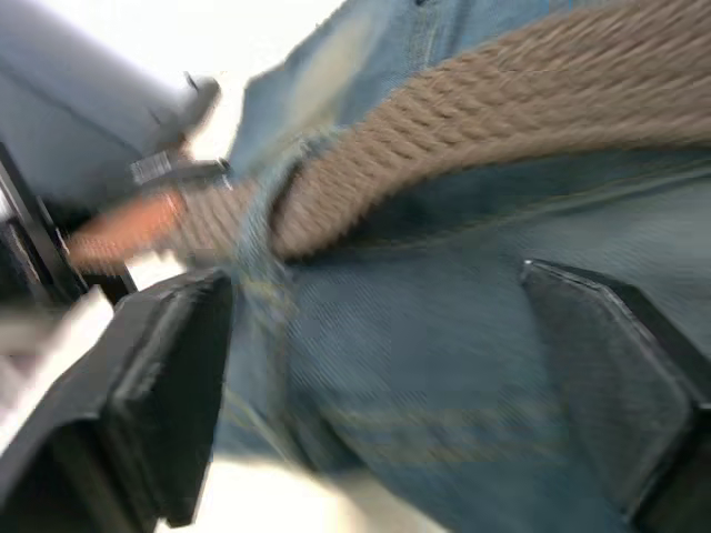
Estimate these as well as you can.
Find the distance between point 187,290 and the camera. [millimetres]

Somewhere near 78 millimetres.

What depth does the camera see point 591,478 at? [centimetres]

8.3 centimetres or so.

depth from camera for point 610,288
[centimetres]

Looks like 7.5 centimetres.

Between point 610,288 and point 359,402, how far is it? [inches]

That's roughly 2.4 inches.

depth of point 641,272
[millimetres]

91 millimetres.

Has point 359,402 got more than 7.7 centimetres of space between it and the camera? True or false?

True

